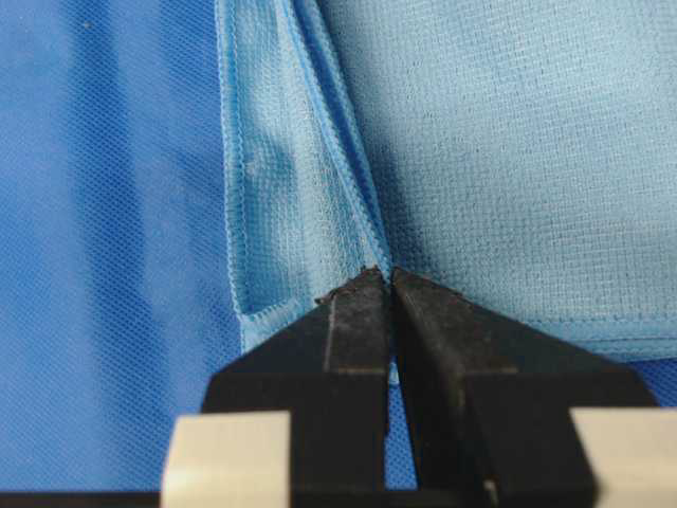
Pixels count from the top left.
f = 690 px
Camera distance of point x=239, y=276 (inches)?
The camera is 7.1 in from point x=239, y=276.
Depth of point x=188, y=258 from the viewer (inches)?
I'd estimate 7.6 in.
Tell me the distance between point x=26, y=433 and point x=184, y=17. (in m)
Around 0.128 m.
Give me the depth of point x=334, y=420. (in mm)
Close to 79 mm.
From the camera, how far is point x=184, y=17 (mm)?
Depth: 199 mm.
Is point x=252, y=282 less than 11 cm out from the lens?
No
